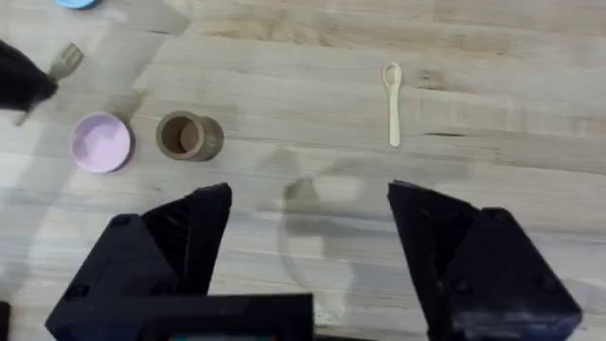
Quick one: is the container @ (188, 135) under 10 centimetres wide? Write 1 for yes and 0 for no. 1
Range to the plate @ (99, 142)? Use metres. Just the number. 0.457
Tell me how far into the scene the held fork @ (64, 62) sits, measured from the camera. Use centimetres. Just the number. 37.3
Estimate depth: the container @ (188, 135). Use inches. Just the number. 17.4
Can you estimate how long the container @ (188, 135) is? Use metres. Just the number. 0.081
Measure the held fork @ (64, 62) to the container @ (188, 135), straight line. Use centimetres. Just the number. 15.0
